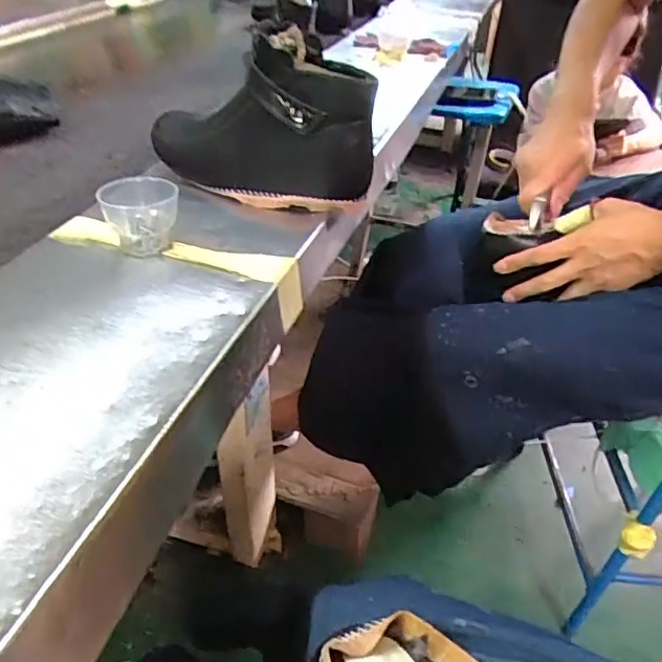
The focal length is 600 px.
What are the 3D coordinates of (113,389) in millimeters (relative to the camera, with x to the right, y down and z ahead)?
(-140, 37, 389)

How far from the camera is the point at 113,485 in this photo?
331 mm

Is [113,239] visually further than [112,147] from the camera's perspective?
No

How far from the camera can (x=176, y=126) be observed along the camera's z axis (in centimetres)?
64.2

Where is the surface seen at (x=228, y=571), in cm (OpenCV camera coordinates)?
(-16.5, 38.9, 97.8)

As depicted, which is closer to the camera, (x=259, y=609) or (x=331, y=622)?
(x=331, y=622)

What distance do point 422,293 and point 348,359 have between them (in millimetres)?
149

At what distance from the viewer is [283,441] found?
3.510ft

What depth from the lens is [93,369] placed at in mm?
402

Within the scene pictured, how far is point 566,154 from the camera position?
0.717 metres

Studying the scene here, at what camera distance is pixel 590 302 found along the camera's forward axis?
26.35 inches

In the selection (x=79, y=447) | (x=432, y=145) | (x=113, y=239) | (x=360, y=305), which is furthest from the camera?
(x=432, y=145)

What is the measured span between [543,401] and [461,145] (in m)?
1.827

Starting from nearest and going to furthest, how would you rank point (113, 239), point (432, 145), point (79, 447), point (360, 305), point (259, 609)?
point (79, 447), point (113, 239), point (360, 305), point (259, 609), point (432, 145)

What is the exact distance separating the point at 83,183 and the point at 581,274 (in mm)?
582

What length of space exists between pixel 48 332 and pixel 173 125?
1.015 ft

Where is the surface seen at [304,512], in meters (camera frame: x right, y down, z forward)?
(-0.045, 0.306, 1.018)

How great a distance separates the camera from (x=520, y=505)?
111.6cm

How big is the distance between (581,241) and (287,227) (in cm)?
31.6

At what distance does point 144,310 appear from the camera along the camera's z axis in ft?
1.487

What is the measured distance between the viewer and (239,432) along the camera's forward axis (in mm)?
811

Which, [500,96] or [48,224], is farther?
[500,96]

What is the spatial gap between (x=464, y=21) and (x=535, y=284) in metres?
0.837
